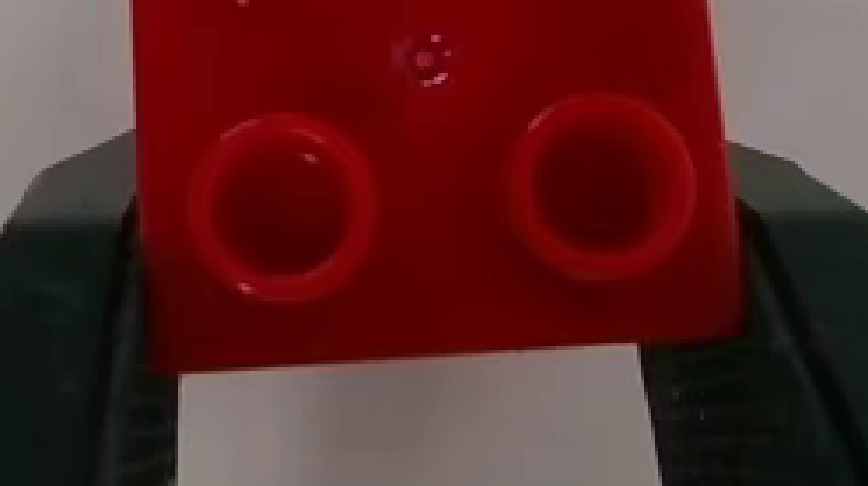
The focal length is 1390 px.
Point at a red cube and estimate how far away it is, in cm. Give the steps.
Position in the image: (425, 75)
Edges: (138, 90), (711, 54)
Size in the image = √((711 − 138)² + (90 − 54)²) = 574 px
Actual size ≈ 3.3 cm
Distance = focal length × actual size / size in the image = 1390 × 3.3 / 574 = 8.0 cm
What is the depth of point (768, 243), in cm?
7.7
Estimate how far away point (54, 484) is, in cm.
6.2
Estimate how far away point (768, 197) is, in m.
0.081
